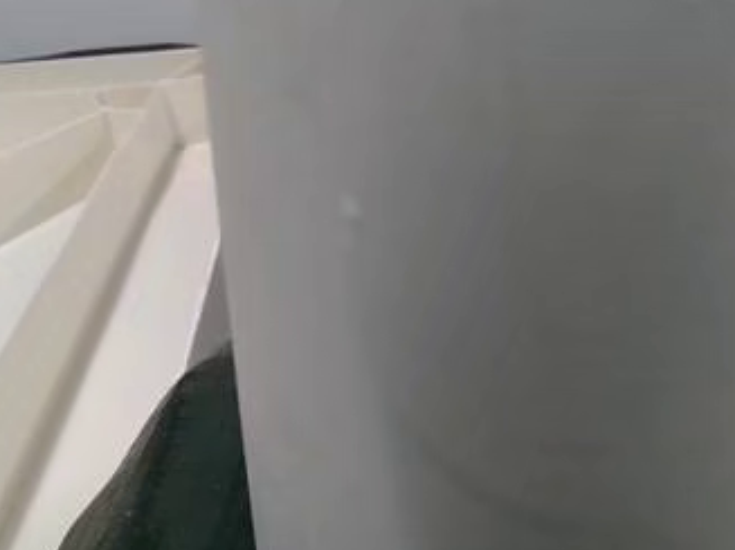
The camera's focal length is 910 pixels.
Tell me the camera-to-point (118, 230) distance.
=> 30.8 cm
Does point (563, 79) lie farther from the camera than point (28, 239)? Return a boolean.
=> false
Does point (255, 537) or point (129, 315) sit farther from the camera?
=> point (129, 315)
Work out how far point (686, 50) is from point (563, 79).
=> 0.7 cm
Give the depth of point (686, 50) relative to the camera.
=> 5.0 cm
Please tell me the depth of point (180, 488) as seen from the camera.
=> 6.3 cm
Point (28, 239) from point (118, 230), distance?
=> 5.0 cm
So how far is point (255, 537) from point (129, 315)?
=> 21.2 cm
